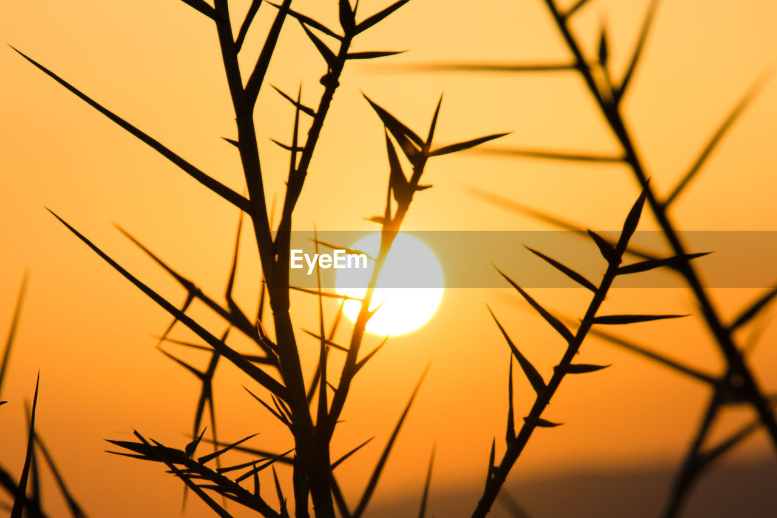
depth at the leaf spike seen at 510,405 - 0.189 m
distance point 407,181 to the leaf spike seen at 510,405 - 0.054 m
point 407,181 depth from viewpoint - 0.183 m
